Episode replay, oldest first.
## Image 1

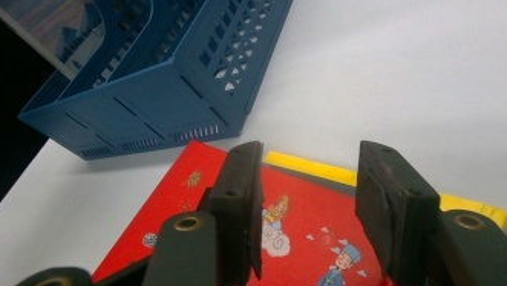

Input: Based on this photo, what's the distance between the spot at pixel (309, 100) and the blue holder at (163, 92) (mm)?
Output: 119 mm
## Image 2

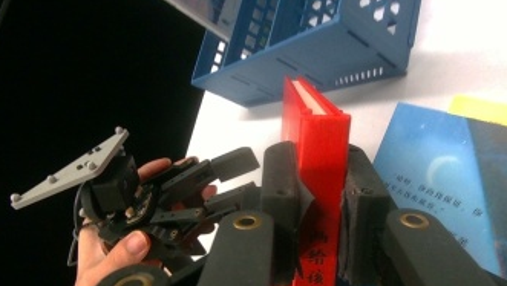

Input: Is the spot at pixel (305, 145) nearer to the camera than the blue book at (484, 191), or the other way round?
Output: the spot at pixel (305, 145)
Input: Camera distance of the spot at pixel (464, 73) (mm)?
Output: 230 mm
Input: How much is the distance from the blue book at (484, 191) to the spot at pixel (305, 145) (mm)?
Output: 139 mm
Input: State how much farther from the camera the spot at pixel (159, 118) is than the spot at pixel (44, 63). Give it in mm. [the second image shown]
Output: 238 mm
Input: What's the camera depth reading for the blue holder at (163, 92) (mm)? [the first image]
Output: 272 mm
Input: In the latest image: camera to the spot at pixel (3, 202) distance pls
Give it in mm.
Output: 1099 mm
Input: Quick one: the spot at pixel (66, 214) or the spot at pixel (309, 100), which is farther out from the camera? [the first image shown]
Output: the spot at pixel (66, 214)
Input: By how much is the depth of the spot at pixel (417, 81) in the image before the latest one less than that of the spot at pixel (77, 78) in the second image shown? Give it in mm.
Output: 975 mm
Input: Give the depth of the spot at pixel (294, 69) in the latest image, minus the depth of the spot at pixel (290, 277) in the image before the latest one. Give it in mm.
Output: 172 mm
